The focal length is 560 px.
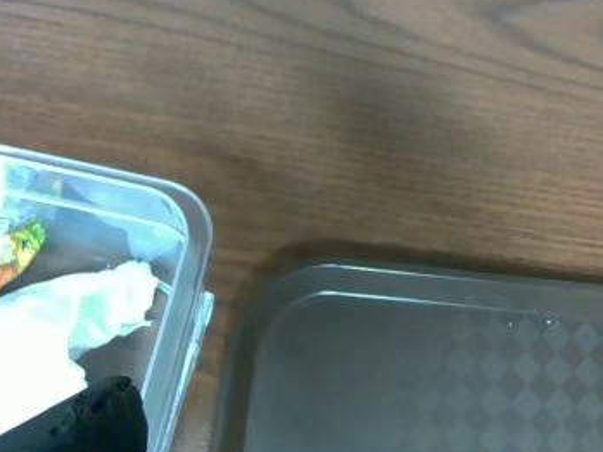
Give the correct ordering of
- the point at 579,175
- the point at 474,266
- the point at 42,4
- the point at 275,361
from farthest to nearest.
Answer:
the point at 42,4
the point at 579,175
the point at 474,266
the point at 275,361

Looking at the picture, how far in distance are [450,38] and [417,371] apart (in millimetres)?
212

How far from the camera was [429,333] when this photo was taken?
28.4 cm

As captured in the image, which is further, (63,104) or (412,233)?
(63,104)

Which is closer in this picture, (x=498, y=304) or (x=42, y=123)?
(x=498, y=304)

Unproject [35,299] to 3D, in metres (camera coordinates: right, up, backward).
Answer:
(-0.109, -0.030, -0.258)

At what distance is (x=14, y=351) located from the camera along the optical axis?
255 mm

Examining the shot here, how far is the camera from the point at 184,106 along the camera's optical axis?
12.88 inches

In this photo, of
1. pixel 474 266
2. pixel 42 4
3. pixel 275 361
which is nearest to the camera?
pixel 275 361

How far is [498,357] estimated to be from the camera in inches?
11.03

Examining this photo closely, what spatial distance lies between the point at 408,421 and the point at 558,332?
95 millimetres

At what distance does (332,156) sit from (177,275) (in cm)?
15.0

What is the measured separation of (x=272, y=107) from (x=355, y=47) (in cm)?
6.8

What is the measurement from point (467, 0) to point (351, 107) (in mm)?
120

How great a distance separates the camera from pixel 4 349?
0.837ft

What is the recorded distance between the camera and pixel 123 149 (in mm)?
317

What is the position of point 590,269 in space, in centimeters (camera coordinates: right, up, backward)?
(16.5, -2.6, -30.0)

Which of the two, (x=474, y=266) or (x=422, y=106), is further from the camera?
(x=422, y=106)

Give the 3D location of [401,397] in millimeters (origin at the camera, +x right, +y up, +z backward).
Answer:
(50, -84, -273)

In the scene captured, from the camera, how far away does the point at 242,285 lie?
0.294m

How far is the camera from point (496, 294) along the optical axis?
0.949ft

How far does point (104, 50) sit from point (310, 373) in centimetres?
21.5

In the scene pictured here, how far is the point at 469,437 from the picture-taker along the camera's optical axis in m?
0.267
